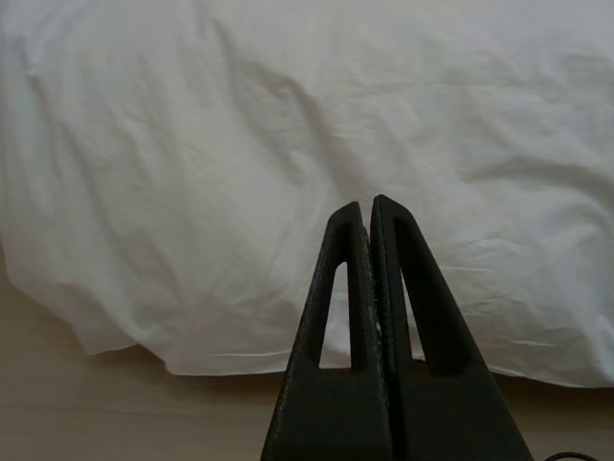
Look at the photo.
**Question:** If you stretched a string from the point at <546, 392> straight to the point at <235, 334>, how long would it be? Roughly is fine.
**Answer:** 529 millimetres.

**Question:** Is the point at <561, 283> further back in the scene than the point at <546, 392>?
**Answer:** No.

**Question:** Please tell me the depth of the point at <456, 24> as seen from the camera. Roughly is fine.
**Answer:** 526 millimetres.

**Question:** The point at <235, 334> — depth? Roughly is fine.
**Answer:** 635 millimetres.

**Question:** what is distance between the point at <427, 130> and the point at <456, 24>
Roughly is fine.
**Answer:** 114 millimetres.

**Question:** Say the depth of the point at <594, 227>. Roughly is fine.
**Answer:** 526 millimetres.

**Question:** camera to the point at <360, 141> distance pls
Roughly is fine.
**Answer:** 532 millimetres.

